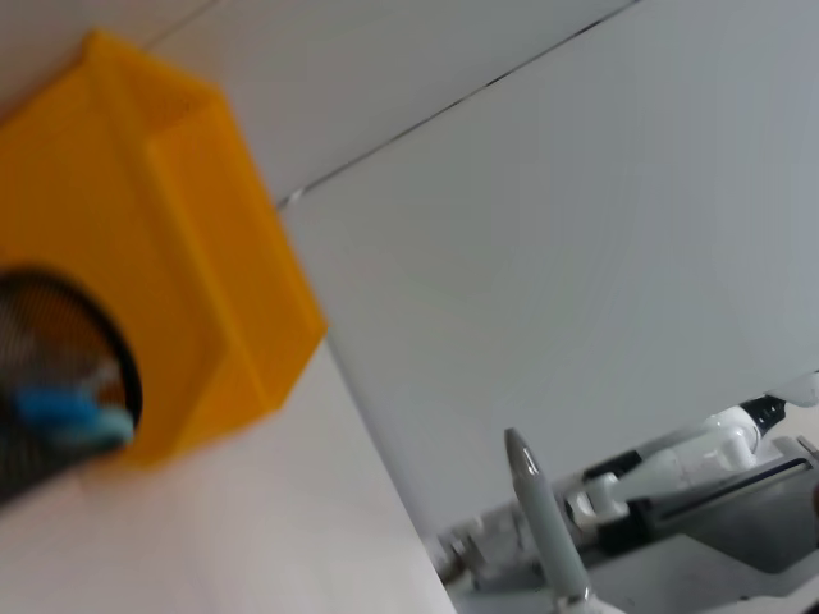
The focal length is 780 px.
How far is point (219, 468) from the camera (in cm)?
56.5
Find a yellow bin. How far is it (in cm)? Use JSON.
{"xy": [132, 192], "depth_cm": 42.2}
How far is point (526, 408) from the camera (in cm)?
81.6
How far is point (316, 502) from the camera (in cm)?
67.3
